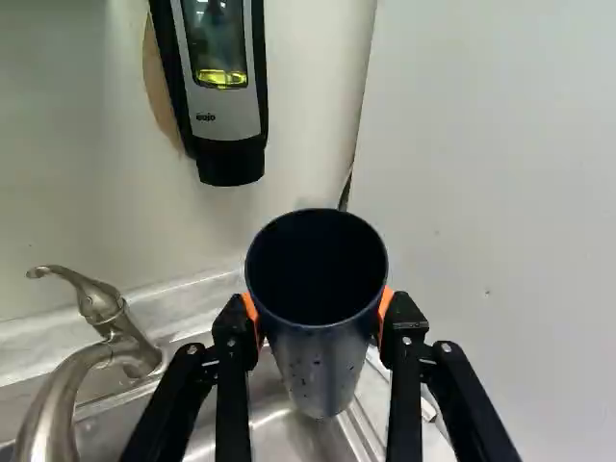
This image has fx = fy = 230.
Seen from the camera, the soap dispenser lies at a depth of 22.9 cm.
